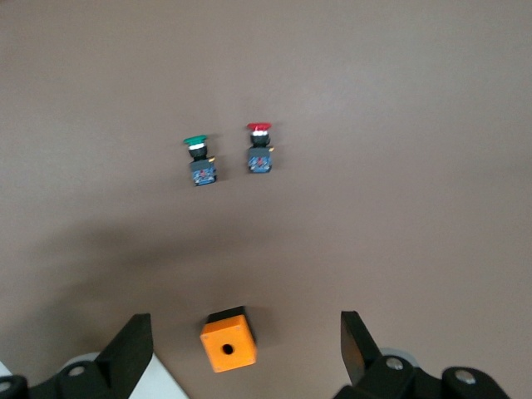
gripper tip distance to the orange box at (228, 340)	16.8 inches.
